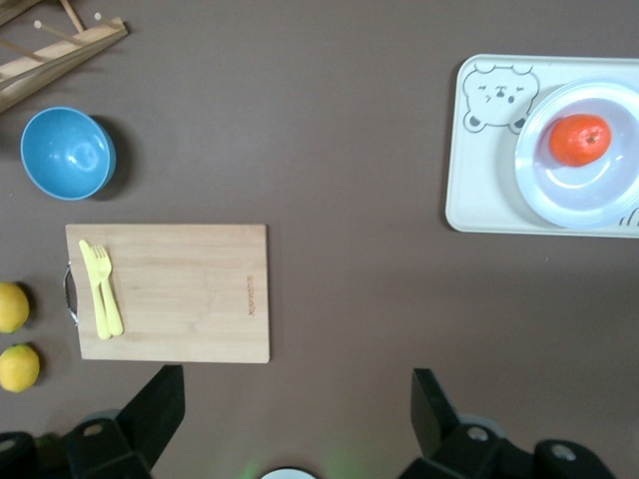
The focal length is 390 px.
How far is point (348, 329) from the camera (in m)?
0.661
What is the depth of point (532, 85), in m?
0.584
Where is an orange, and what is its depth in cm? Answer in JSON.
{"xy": [580, 139], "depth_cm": 54.2}
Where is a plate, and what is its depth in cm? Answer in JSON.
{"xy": [573, 195], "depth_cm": 61.0}
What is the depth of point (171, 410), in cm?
13.9
